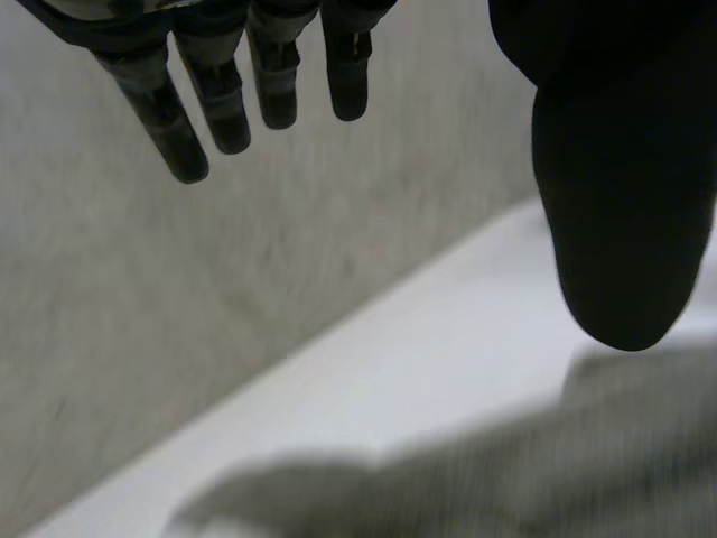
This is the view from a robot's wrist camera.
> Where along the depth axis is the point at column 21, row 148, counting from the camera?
48.8 cm
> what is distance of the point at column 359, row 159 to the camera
73.9 cm
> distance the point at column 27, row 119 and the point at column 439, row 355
52.4 cm
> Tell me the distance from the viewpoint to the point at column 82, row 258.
51.4 cm
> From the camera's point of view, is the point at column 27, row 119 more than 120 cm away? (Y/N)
N
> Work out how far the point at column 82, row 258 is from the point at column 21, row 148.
13.5 cm
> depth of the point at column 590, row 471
23.3 cm
